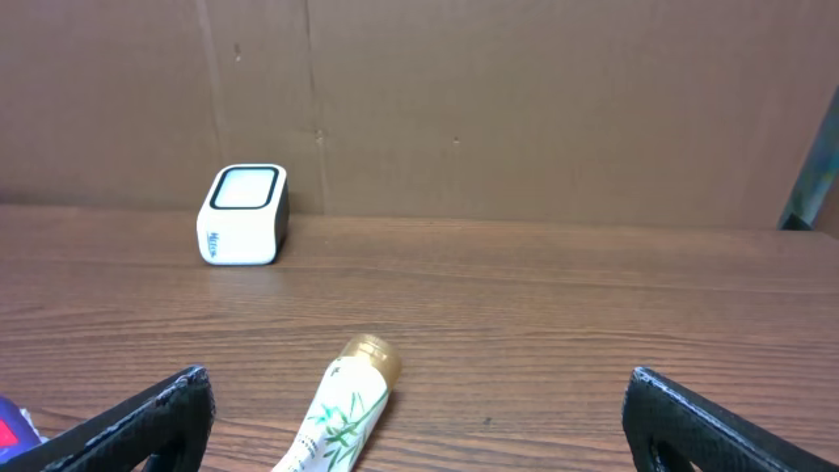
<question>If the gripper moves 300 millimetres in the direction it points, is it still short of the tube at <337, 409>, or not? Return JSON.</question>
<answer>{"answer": false}</answer>
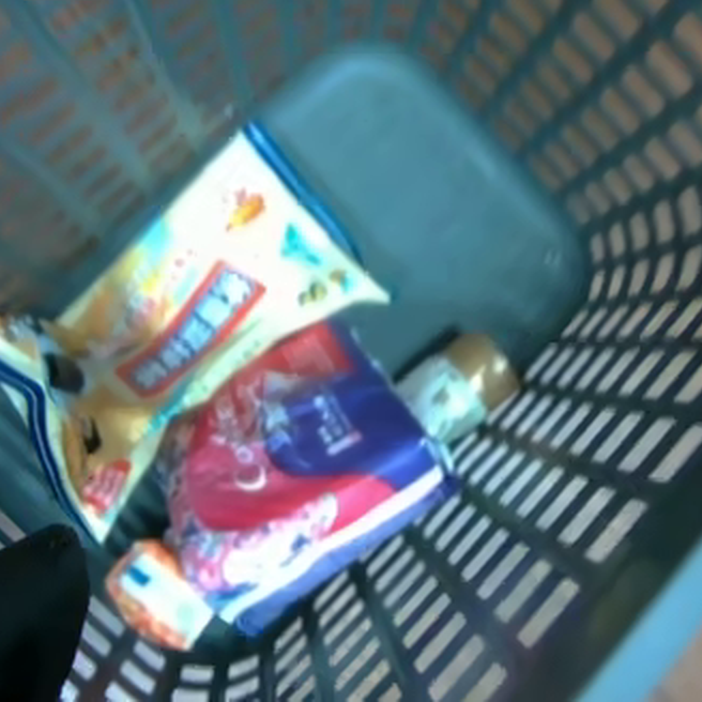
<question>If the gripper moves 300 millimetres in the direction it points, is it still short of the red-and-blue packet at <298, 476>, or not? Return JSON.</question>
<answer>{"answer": false}</answer>
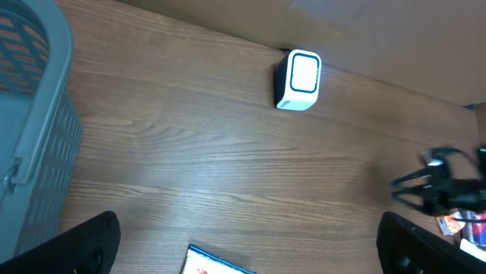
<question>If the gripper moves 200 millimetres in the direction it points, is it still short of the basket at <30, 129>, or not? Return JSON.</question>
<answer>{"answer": false}</answer>
